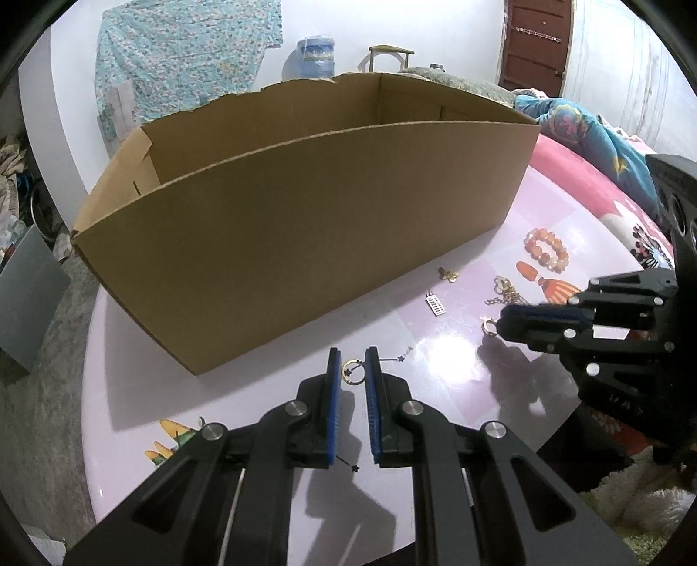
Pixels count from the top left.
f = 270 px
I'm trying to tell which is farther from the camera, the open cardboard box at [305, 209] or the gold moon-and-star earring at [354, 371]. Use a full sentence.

For the open cardboard box at [305, 209] versus the gold moon-and-star earring at [354, 371], the deeper object is the gold moon-and-star earring.

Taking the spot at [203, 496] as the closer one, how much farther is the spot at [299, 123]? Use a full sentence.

Along the optical axis, the spot at [299, 123] is offset behind the spot at [203, 496] by 21.1 cm.

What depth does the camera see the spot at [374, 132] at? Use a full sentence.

In this image, the depth of the spot at [374, 132] is roughly 8.8 cm.

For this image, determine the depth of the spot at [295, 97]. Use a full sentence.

Along the camera's viewing axis, the spot at [295, 97] is 22.8 cm out.

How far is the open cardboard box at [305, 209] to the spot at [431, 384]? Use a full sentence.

The direct distance between the open cardboard box at [305, 209] and the spot at [431, 384] works out to 11.5 cm.

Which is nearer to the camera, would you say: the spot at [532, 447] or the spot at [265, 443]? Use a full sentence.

Comparing how far the spot at [532, 447] and the spot at [265, 443] are from the camera, the nearer is the spot at [265, 443].

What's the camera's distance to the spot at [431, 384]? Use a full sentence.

The distance from the camera to the spot at [431, 384] is 14.4 cm.

